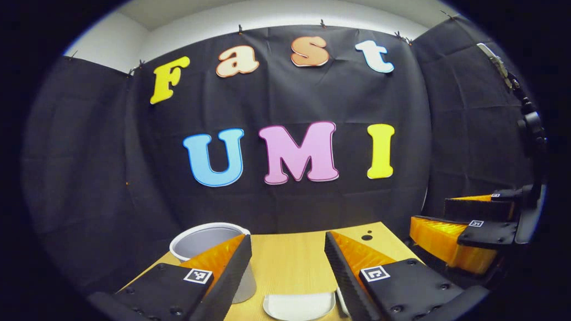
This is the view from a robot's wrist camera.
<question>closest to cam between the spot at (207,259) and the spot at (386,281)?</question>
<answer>the spot at (386,281)</answer>
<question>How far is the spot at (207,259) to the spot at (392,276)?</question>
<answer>Somewhere around 11 centimeters.</answer>
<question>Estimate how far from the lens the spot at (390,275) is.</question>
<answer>Roughly 5 centimeters.</answer>
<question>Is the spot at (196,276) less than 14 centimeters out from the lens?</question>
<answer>yep</answer>
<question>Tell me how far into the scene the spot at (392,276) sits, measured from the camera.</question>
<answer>5 centimeters from the camera.</answer>
